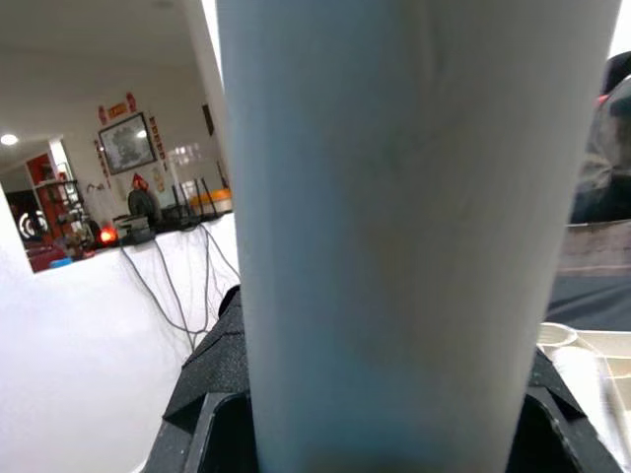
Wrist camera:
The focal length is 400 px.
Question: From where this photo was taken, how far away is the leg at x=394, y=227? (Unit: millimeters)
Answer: 46

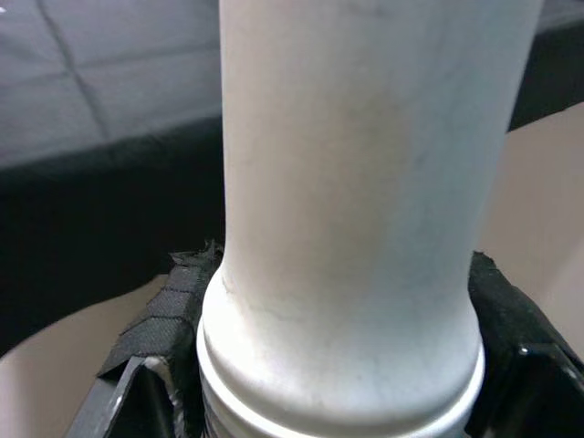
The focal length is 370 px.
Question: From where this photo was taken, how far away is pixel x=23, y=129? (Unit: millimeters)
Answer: 184

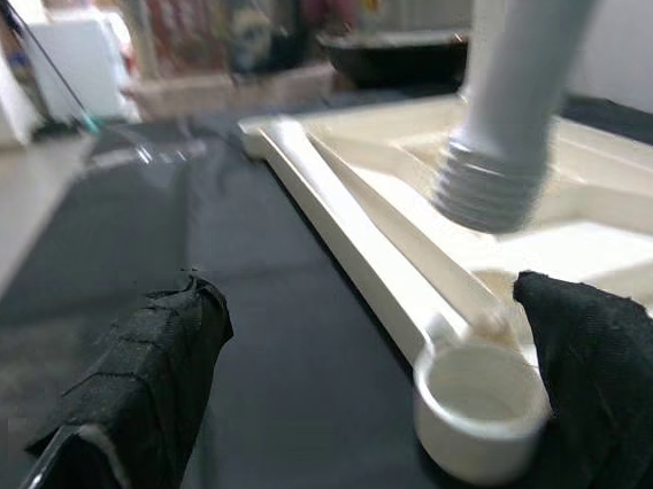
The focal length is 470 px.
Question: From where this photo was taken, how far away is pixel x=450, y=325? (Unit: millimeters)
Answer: 255

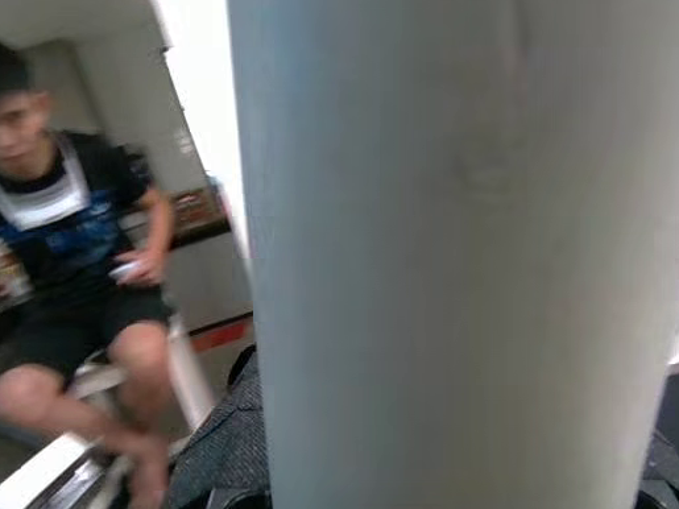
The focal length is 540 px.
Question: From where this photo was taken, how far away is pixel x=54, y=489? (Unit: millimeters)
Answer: 242

